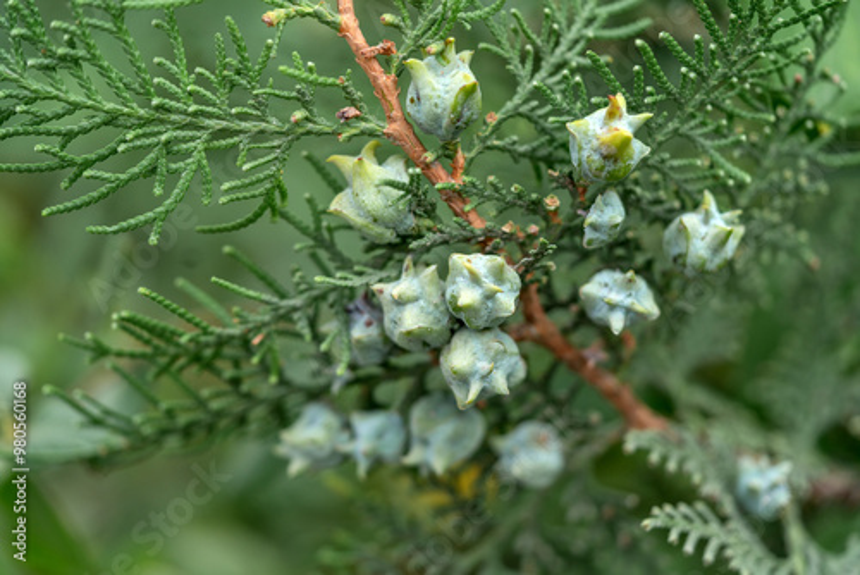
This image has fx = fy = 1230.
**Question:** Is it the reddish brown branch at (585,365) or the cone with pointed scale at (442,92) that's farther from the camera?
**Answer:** the reddish brown branch

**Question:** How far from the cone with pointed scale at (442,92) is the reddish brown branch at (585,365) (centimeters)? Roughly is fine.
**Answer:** About 7 cm, straight-line.

